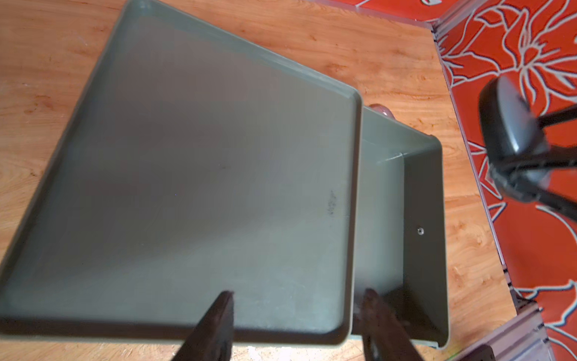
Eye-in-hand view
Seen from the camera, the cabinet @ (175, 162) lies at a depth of one hundred sixty-eight millimetres.
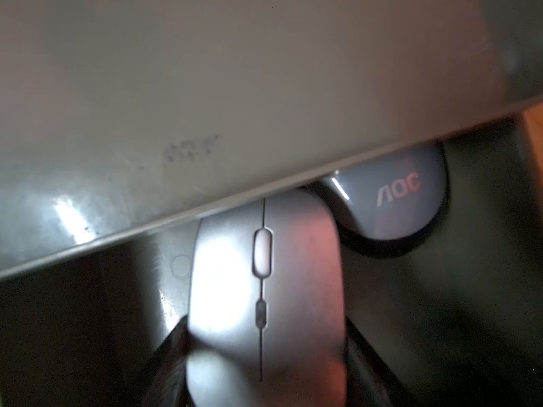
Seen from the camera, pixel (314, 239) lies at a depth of ninety-two millimetres.
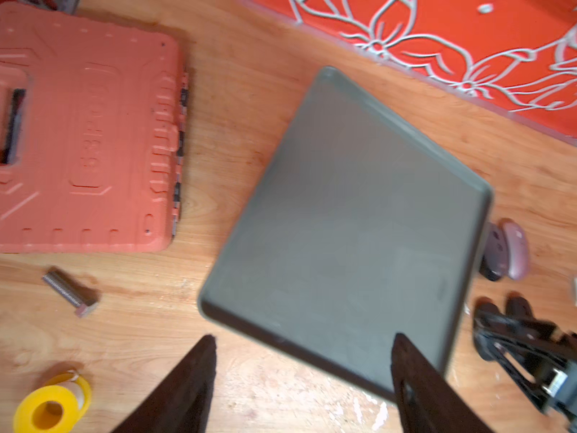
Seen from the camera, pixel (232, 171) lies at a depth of three hundred eighty-four millimetres.
